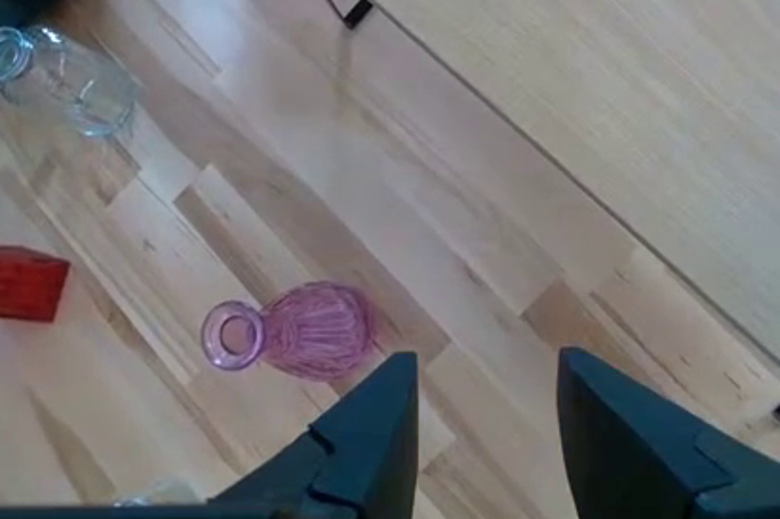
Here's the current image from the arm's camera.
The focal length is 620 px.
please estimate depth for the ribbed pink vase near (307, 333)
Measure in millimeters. It's roughly 357 mm from the lens.
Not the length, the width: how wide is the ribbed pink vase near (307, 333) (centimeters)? Just about 4.6 cm.
